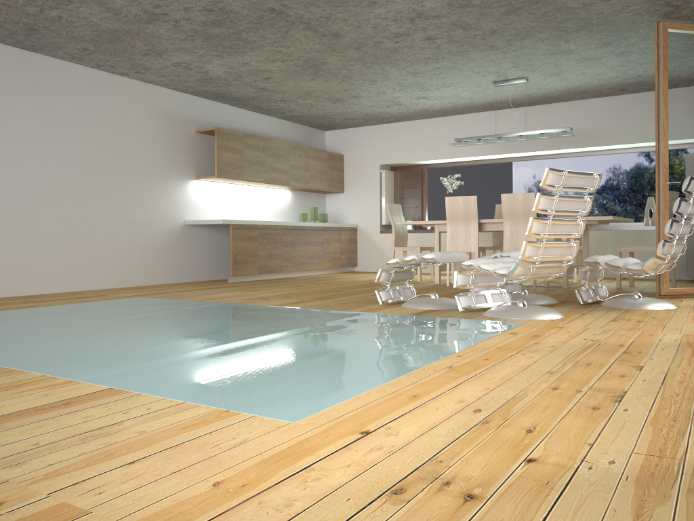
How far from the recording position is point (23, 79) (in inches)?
236

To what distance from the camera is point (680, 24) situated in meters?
5.26

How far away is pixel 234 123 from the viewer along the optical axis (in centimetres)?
859

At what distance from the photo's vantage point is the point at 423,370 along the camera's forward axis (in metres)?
2.44

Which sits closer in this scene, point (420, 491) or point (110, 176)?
point (420, 491)

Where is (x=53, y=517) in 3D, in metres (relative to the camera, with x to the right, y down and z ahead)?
(-0.56, 0.53, 1.16)

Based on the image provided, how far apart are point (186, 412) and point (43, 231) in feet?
16.6

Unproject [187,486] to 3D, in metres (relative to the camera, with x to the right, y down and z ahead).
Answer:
(-0.34, 0.53, 1.30)

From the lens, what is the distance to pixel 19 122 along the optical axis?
5.94 m

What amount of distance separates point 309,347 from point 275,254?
5450 mm

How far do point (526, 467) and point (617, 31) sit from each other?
17.4ft

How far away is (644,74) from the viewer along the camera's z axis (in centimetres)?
703

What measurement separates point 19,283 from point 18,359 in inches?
144

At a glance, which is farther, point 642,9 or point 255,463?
point 642,9

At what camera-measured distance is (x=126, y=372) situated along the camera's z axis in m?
2.44

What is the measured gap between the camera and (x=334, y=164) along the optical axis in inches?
398

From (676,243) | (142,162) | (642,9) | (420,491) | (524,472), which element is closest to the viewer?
(420,491)

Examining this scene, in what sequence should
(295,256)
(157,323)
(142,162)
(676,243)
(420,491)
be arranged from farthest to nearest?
(295,256) → (142,162) → (676,243) → (157,323) → (420,491)

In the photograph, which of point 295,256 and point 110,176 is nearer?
point 110,176

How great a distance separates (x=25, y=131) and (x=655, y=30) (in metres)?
6.01

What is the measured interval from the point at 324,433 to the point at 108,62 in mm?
5935

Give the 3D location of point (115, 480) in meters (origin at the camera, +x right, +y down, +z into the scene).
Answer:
(-0.51, 0.53, 1.33)

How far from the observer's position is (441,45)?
5952 mm
